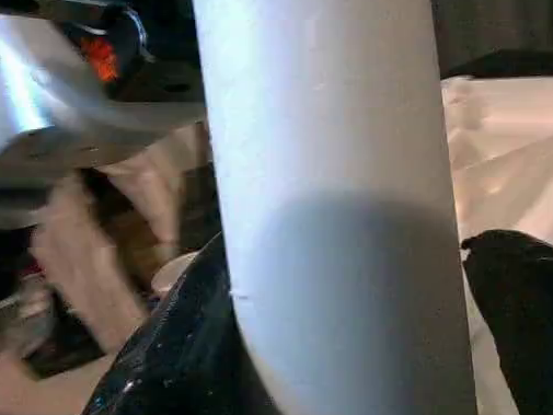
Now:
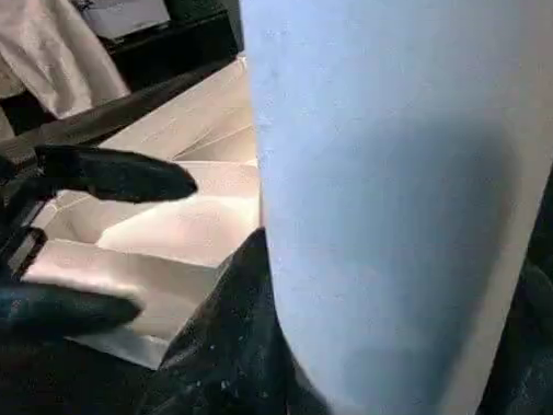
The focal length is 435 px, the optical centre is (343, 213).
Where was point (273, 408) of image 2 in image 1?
on the gripper
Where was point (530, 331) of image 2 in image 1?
on the gripper
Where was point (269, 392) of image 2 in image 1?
on the gripper
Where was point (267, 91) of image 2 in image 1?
moved
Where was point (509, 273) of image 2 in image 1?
on the gripper
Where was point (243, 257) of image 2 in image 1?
on the gripper
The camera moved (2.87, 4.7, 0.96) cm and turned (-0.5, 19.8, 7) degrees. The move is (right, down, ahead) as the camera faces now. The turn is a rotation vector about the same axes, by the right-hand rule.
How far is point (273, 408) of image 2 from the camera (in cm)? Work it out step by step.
In image 1: it moves with the camera, so can't triangulate
Depth ≈ 7.3 cm
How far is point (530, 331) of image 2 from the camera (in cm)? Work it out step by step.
In image 1: it moves with the camera, so can't triangulate
Depth ≈ 7.2 cm
